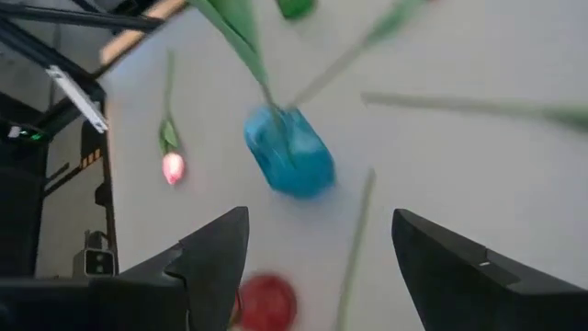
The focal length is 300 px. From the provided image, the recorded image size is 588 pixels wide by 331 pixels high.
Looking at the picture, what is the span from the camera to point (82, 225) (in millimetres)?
1809

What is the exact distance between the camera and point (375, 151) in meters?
0.351

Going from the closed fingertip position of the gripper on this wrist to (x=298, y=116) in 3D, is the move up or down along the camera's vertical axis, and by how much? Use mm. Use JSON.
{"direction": "up", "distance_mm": 69}

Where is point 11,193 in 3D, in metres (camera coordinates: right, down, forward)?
(-1.950, 0.178, 2.017)

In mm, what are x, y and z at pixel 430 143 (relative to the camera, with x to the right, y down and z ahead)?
(150, -26, 328)

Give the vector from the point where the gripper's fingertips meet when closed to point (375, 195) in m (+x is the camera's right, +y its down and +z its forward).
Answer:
(0.079, 0.013, 0.222)

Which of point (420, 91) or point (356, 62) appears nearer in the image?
point (420, 91)

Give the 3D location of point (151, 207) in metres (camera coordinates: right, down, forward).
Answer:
(-0.226, 0.062, 0.464)

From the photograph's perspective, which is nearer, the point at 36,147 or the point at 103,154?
the point at 103,154

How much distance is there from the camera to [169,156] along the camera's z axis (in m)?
0.449

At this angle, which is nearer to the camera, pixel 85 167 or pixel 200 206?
pixel 200 206

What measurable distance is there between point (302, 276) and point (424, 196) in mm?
156

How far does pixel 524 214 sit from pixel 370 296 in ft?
0.524

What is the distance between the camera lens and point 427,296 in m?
0.083

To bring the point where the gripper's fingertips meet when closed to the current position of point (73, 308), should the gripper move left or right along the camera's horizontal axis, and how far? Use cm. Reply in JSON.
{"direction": "left", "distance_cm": 3.7}

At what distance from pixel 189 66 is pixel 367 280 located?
48.9cm

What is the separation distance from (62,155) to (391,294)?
278.6 cm

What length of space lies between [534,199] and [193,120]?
46.7cm

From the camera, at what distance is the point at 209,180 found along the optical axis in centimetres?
43.5

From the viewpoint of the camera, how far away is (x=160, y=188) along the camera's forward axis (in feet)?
1.544

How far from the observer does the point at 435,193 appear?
0.306 metres

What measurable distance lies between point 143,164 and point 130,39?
1.172ft

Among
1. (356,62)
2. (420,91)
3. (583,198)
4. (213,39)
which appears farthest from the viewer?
(213,39)

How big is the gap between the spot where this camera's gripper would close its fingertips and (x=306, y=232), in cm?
24.3

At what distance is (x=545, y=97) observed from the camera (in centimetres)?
29.8

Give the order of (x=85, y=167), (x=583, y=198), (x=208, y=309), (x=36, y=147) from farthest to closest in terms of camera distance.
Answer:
1. (x=85, y=167)
2. (x=36, y=147)
3. (x=583, y=198)
4. (x=208, y=309)

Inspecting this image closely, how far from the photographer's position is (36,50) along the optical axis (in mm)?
559
